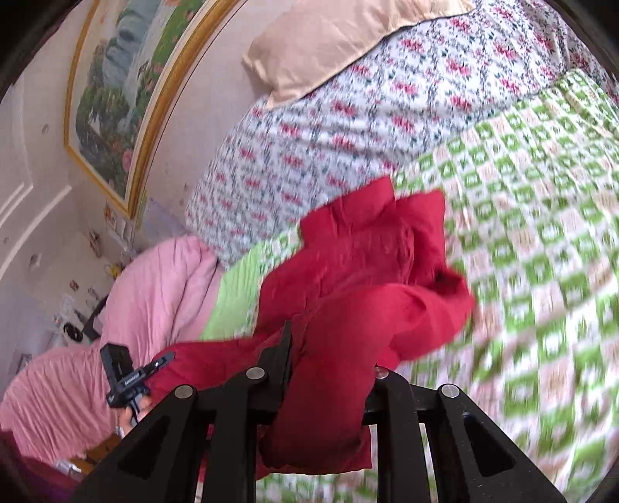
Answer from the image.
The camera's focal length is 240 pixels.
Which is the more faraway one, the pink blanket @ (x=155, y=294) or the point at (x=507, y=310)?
The pink blanket @ (x=155, y=294)
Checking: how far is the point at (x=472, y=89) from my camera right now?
319 mm
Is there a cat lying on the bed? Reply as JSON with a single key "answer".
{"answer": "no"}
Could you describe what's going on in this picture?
A black gripper is holding part of a red piece of clothing above a bed with a green and white patterned sheet. Behind it are a floral fabric and a pale pillow, with a pink cover draped at the left. A gold-framed landscape picture hangs on the wall.
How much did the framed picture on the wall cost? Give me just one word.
Unknown
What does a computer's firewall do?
Filters network traffic to block unwanted connections
